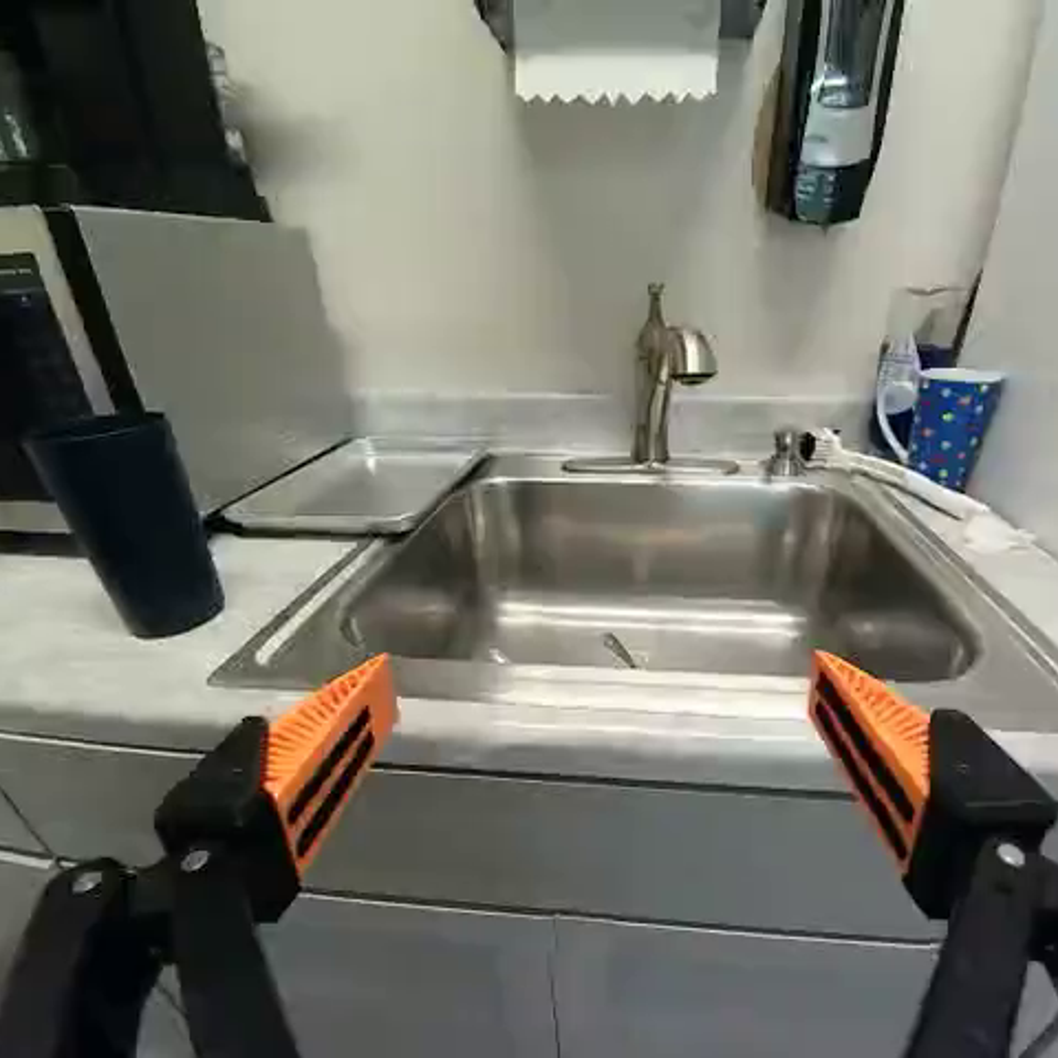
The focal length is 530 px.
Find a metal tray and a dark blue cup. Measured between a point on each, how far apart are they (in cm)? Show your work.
Metal tray: pixel (353, 483), depth ≈ 72.6 cm
Dark blue cup: pixel (126, 525), depth ≈ 38.3 cm
Difference in the image plane ≈ 7.5 cm
Depth difference = 72.6 - 38.3 = 34.3 cm
Straight-line distance = sqrt(difference in the image plane^2 + depth difference^2) = sqrt(7.5^2 + 34.3^2) = 35.1 cm
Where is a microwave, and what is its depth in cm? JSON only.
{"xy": [206, 333], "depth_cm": 55.0}
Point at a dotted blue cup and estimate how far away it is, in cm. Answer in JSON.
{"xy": [953, 426], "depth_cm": 63.6}
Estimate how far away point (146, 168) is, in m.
0.51
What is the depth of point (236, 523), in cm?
58.5
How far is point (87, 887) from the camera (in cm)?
9.7
